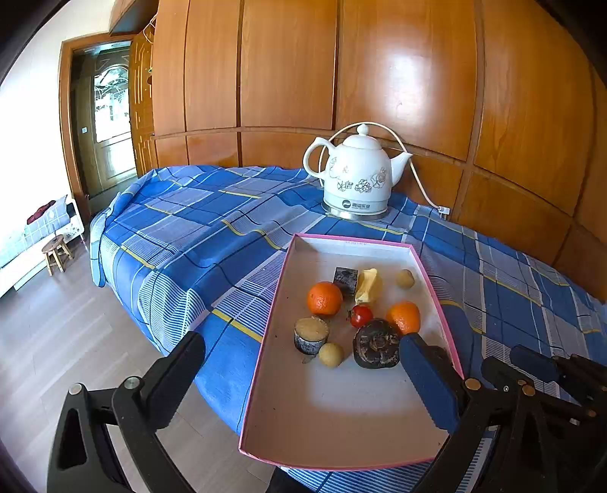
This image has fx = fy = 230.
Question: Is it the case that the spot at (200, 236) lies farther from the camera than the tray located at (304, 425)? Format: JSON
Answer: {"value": true}

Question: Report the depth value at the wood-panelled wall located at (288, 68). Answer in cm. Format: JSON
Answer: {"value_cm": 52.9}

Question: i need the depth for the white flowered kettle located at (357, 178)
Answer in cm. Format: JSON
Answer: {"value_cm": 42.2}

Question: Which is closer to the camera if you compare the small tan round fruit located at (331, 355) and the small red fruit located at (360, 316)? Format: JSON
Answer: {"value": "small tan round fruit"}

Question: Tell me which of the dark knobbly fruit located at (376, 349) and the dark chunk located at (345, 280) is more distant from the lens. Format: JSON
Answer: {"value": "dark chunk"}

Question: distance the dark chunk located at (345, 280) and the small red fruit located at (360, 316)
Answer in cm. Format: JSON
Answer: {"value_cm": 4.8}

